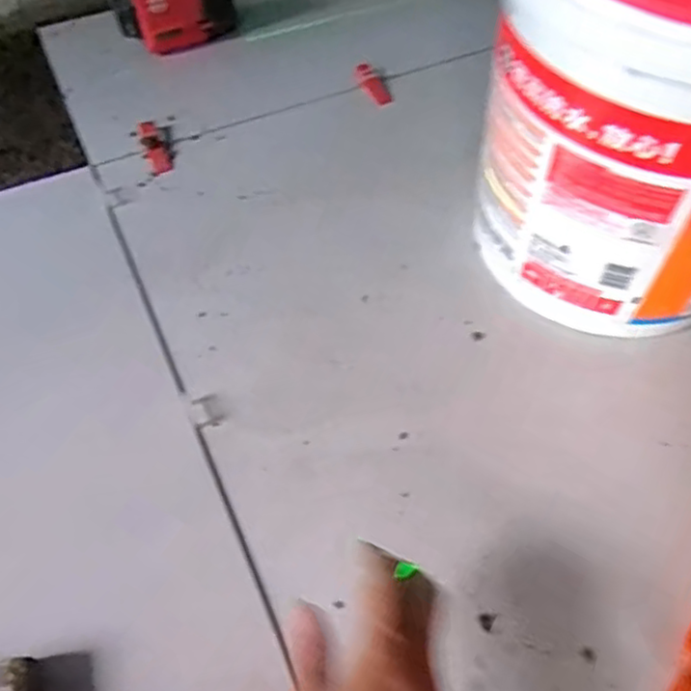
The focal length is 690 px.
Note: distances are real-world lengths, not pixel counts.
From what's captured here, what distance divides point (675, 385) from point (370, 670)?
0.394 meters

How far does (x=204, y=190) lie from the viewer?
77.8cm

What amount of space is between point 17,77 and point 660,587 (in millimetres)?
953

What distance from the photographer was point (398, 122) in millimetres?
849

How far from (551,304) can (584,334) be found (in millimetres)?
46

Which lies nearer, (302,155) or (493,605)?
(493,605)

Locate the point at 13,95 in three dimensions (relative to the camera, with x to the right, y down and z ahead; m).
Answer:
(-0.425, -0.321, 0.885)

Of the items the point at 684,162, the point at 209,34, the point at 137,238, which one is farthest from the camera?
the point at 209,34

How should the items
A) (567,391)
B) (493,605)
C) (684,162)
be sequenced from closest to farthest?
1. (684,162)
2. (493,605)
3. (567,391)

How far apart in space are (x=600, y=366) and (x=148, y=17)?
0.712 meters

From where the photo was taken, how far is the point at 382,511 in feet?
1.832

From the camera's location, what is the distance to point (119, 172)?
0.798 metres

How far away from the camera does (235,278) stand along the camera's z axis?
714 millimetres

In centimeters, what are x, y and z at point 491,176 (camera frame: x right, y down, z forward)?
(13.6, -15.8, 63.1)

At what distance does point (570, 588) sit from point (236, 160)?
0.582 m

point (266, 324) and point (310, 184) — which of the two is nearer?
point (266, 324)

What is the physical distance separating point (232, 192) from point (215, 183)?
2.3cm

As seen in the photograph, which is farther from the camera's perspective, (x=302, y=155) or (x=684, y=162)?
(x=302, y=155)

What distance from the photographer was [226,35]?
3.154 feet

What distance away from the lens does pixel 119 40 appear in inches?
36.81

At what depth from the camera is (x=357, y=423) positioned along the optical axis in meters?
0.612

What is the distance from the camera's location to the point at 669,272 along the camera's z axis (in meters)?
0.571

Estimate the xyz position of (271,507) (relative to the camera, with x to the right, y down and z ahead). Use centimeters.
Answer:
(-6.0, 13.2, 57.1)
